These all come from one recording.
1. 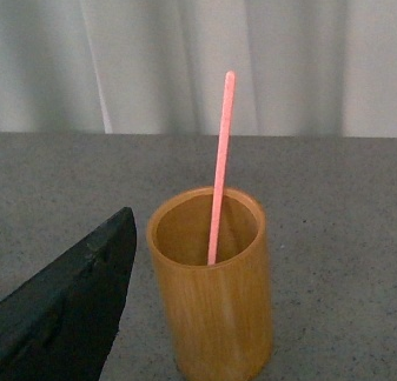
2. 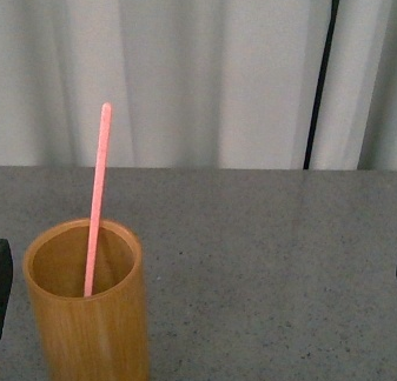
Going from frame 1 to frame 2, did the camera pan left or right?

Right.

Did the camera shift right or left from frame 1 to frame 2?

Right.

